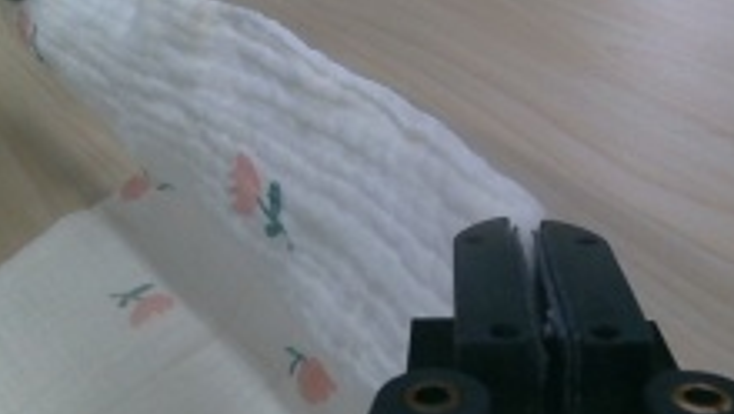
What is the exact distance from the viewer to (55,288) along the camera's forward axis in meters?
0.310

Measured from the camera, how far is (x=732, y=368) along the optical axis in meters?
0.200

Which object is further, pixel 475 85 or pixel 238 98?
pixel 475 85

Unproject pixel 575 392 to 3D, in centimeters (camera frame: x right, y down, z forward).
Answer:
(2.2, 1.9, 7.3)

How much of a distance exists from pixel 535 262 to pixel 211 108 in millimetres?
127

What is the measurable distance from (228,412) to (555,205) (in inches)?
5.32

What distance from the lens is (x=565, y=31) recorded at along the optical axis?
1.096 feet

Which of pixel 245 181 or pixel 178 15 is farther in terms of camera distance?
pixel 178 15

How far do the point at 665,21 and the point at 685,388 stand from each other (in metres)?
0.292

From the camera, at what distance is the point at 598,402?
0.237ft

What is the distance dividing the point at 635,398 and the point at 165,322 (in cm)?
23.5

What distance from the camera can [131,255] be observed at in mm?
310

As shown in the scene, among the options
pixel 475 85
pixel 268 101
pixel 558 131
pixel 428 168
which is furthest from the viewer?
pixel 475 85

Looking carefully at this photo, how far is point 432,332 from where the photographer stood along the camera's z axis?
3.34 inches

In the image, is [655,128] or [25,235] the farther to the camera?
[25,235]

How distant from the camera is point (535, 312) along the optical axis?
0.081 meters

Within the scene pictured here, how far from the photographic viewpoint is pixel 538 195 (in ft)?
0.885

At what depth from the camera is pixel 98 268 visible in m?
0.311

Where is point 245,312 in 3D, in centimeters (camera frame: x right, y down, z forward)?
(-4.3, 3.9, 27.1)

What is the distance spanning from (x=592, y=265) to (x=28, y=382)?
249 mm

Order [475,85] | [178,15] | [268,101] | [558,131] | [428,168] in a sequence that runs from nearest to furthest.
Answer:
1. [428,168]
2. [268,101]
3. [178,15]
4. [558,131]
5. [475,85]

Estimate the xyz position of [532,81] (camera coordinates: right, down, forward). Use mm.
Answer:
(73, -55, 316)

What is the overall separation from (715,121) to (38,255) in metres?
0.285
